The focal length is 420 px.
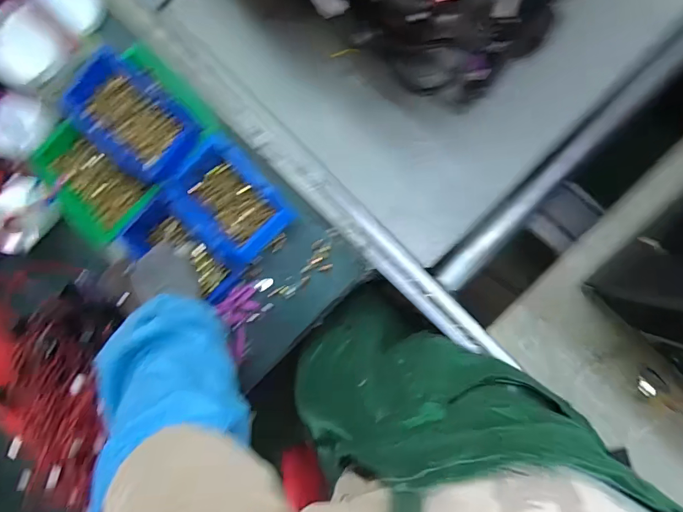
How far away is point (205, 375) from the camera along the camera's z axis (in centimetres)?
38.0

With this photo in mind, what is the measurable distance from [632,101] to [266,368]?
651mm

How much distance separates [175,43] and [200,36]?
43 millimetres

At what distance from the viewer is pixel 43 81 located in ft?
1.914

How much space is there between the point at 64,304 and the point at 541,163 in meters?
0.762

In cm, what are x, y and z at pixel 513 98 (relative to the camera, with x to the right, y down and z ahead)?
(24.1, -22.1, 57.9)

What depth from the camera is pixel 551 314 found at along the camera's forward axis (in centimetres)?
56.7

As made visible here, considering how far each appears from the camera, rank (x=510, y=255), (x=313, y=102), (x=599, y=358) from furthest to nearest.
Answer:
(x=510, y=255) > (x=313, y=102) > (x=599, y=358)

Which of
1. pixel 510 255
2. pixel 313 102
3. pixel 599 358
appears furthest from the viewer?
pixel 510 255

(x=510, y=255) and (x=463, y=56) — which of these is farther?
(x=510, y=255)

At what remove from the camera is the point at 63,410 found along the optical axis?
0.593 m

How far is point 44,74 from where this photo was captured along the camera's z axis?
58.1 cm

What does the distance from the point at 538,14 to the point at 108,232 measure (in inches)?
26.93

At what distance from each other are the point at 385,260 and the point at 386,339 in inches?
4.58

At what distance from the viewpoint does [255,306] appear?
2.055 feet

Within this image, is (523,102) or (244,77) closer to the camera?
(523,102)

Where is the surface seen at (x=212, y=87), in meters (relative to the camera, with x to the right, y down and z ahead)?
(-0.204, -0.269, 0.667)

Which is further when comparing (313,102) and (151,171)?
(313,102)

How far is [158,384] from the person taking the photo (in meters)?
0.354

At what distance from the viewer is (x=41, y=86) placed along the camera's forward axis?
0.583 metres

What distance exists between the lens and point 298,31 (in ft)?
2.097

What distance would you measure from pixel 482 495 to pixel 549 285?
440 mm

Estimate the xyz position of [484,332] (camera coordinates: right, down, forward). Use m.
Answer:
(0.211, 0.112, 0.607)
